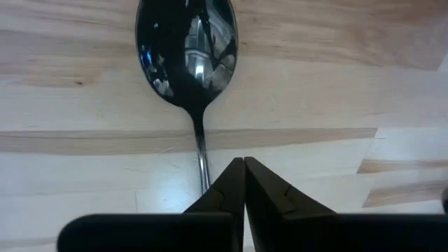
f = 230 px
**As seen by the hand camera, should the hand move up or down to line up on the spoon at [187, 56]?**
up

**How far ahead of the fingertips is the spoon at [187, 56], measured along the gripper's pointing direction in m?**
0.014 meters

**Give me the side offset to the spoon at [187, 56], measured from the fingertips. [m]**
left: 0.028 meters

